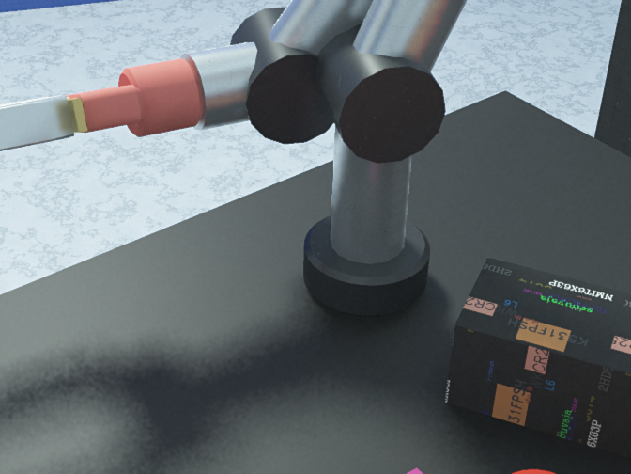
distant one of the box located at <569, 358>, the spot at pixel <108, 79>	spot at pixel <108, 79>
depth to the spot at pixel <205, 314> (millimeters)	773
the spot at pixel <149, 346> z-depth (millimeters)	744
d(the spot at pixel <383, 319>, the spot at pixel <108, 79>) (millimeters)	2247
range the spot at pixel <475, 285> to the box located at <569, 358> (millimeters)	80
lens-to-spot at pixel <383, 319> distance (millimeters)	773
